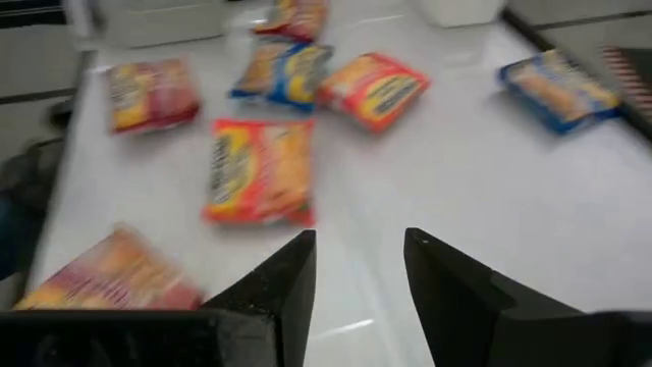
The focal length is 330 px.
Relative to the end effector, the packets located at column 262, row 173 falls on the left.
The remaining forward travel before the fingers are even with the packets located at column 262, row 173 is 24.1 centimetres.
